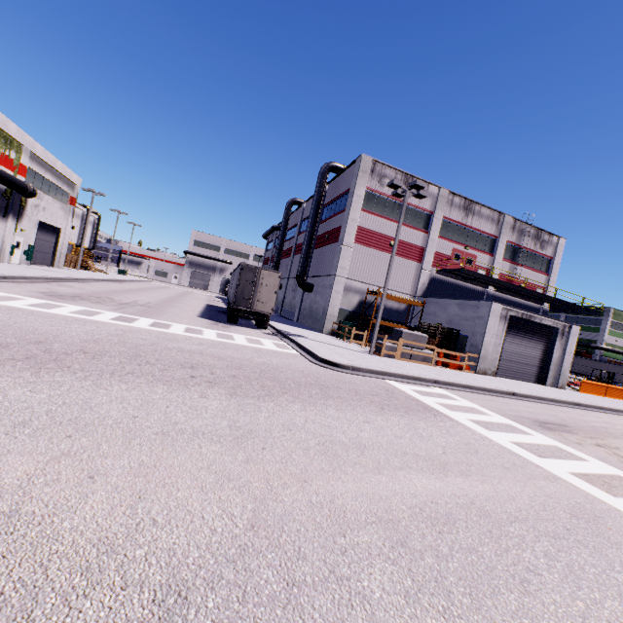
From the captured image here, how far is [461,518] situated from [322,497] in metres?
1.89

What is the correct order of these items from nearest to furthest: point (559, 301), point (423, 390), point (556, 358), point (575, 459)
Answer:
point (575, 459) → point (423, 390) → point (556, 358) → point (559, 301)

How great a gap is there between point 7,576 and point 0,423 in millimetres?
2538

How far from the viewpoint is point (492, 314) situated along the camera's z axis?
67.4 feet

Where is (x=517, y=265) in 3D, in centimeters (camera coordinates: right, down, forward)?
(2074, -466, 3138)

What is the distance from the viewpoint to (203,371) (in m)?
8.18

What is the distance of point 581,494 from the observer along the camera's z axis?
18.6 ft

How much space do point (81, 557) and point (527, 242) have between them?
39.0 metres

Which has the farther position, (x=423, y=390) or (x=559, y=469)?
(x=423, y=390)

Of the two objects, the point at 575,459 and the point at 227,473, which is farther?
the point at 575,459

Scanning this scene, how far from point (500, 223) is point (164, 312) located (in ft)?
102

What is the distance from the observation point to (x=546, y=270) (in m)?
33.3

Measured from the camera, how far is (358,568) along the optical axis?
289 cm

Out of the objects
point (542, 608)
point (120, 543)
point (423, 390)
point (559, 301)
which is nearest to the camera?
point (120, 543)

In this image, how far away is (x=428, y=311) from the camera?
86.2 feet

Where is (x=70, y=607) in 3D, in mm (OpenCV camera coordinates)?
(-1589, 1955, 2055)

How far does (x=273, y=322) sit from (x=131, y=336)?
15.4 meters

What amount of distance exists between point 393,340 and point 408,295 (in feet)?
32.6

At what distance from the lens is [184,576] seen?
8.02ft

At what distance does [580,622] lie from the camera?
2850 millimetres

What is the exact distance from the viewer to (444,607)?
2.68m

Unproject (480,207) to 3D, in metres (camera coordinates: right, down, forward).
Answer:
(16.09, -9.88, 29.67)

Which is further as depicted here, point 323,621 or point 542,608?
point 542,608
